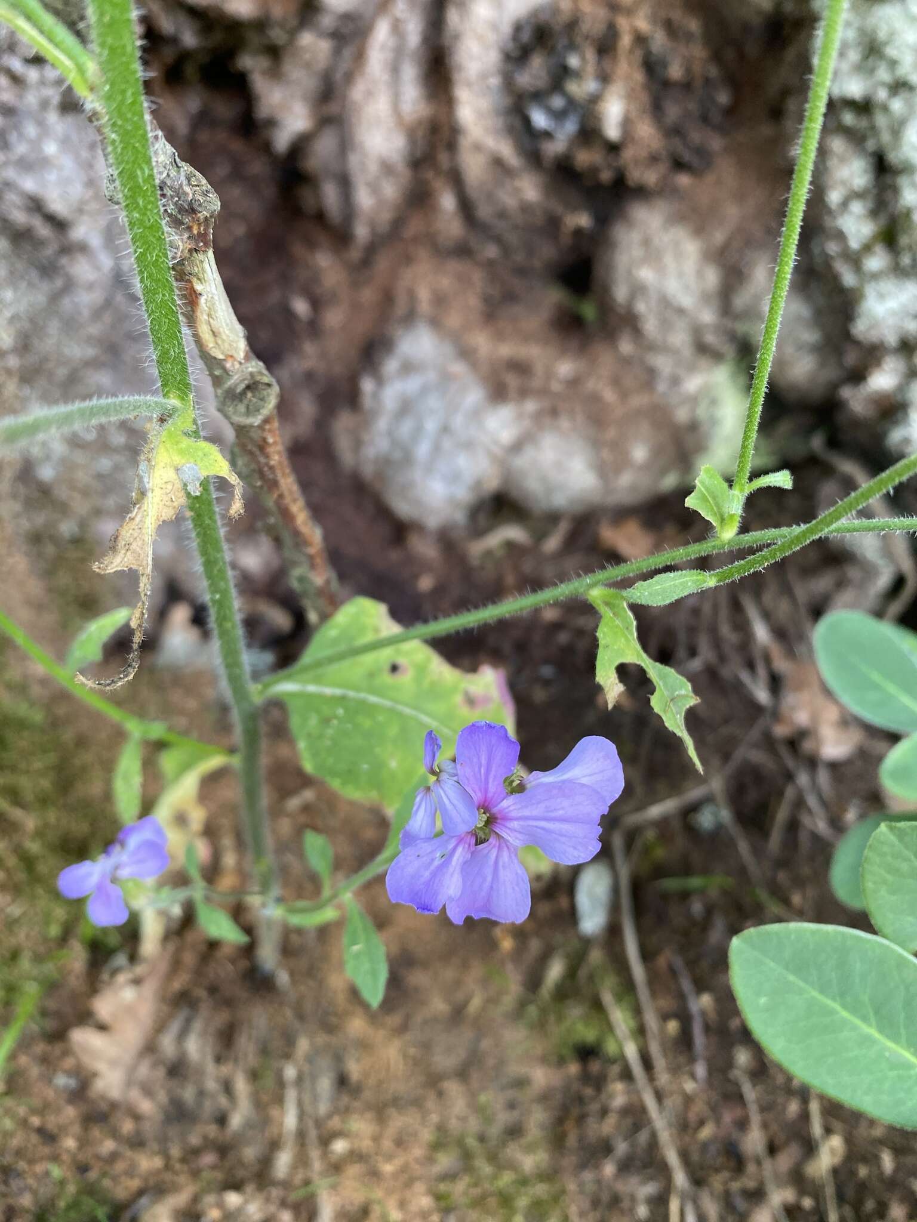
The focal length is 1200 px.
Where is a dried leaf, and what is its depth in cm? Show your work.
Position in the image: (156, 507)
Opposite edges: (97, 685), (192, 410)
Span in the image = sqrt((192 - 97)**2 + (685 - 410)**2) = 291 px
Physical span ~ 3.2 cm
Distance = focal length * physical span / span in the image = 1200 * 3.2 / 291 = 13.2 cm
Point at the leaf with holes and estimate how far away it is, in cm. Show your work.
Position in the image: (379, 705)
Opposite edges: (267, 693), (508, 700)
Span in the image = sqrt((508 - 267)**2 + (700 - 693)**2) = 241 px
Physical span ~ 3.5 cm
Distance = focal length * physical span / span in the image = 1200 * 3.5 / 241 = 17.4 cm
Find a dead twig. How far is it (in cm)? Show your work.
Position in the image: (237, 374)
Opposite edges: (153, 125), (322, 620)
Span in the image = sqrt((322 - 153)**2 + (620 - 125)**2) = 523 px
Physical span ~ 6.6 cm
Distance = focal length * physical span / span in the image = 1200 * 6.6 / 523 = 15.1 cm
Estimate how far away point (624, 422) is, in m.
0.227
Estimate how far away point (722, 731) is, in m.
0.230
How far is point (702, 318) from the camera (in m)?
0.217
